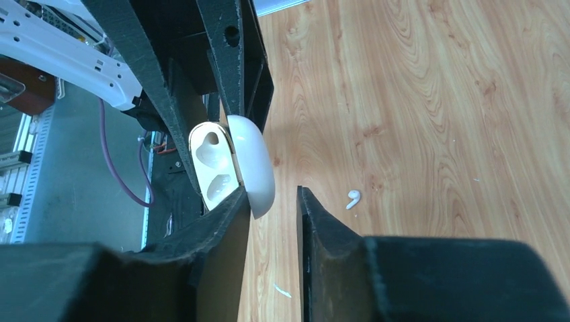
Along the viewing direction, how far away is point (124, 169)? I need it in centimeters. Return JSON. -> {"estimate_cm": 62}
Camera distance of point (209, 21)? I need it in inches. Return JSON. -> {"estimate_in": 5}
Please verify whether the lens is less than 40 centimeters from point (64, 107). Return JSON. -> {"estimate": false}
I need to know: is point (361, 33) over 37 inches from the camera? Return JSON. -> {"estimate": false}
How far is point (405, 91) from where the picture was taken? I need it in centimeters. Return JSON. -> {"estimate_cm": 48}
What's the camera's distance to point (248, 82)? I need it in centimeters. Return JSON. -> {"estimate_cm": 17}
